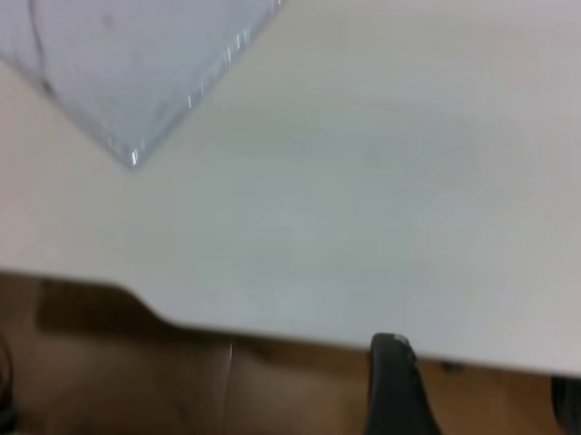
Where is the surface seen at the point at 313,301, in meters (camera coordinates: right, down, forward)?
(0.022, 0.063, 0.434)

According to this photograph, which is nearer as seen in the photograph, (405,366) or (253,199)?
(405,366)

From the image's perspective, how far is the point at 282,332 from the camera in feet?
1.406

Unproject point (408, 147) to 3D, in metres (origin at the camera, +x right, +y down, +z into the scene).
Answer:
(0.103, -0.063, 0.466)

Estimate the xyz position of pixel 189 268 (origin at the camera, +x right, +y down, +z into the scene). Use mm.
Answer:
(-77, 38, 444)

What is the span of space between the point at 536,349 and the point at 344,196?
0.186 meters

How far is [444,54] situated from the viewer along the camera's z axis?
0.486 metres

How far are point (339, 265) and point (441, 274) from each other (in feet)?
0.264

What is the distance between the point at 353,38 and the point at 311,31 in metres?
0.038

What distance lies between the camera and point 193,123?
18.93 inches

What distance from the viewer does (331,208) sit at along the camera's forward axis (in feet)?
1.493

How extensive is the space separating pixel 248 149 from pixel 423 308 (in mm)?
195

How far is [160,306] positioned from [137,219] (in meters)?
0.076

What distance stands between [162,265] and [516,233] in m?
0.285

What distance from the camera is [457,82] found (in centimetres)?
47.8

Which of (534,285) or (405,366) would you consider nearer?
(405,366)

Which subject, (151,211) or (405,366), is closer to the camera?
(405,366)

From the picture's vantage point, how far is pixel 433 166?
462mm

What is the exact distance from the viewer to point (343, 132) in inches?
18.58

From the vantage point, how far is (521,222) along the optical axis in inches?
17.60

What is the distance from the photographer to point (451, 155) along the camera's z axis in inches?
18.24
